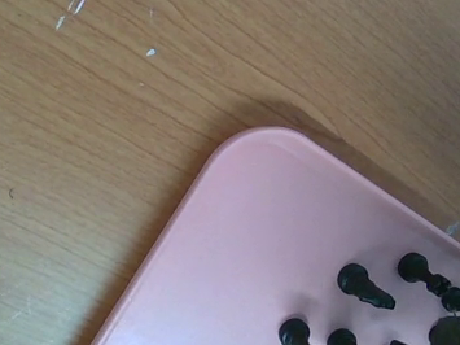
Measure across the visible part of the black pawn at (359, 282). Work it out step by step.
Actual size ~ 3.1 cm
Edge pixels: (339, 272), (394, 300)
Apparent size = sqrt((394 - 339)**2 + (300 - 272)**2) = 62 px
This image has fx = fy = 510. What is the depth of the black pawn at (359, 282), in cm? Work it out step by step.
Depth = focal length * actual size / apparent size = 510 * 3.1 / 62 = 25.5 cm
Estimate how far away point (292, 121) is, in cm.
25.2
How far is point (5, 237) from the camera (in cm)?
22.8
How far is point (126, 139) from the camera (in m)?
0.232
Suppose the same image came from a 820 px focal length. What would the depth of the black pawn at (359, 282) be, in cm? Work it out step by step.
Depth = focal length * actual size / apparent size = 820 * 3.1 / 62 = 41.0 cm
